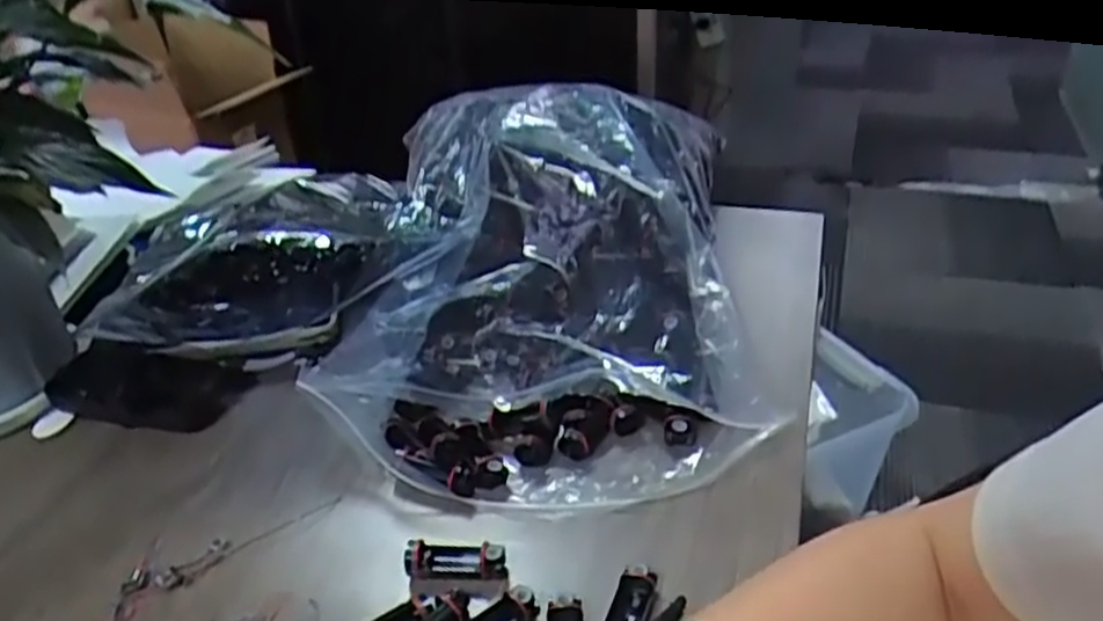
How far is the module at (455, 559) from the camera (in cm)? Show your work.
Opposite edges: (403, 558), (506, 560)
True size ≈ 5.1 cm
Apparent size = √((506 - 403)² + (560 - 558)²) = 103 px
Focal length ≈ 850 px
Depth = focal length · true size / apparent size = 850 · 5.1 / 103 = 42.1 cm
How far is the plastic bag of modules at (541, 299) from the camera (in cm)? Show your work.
Opposite edges: (298, 380), (759, 383)
True size ≈ 31.5 cm
Apparent size = √((759 - 298)² + (383 - 380)²) = 461 px
Depth = focal length · true size / apparent size = 850 · 31.5 / 461 = 58.1 cm
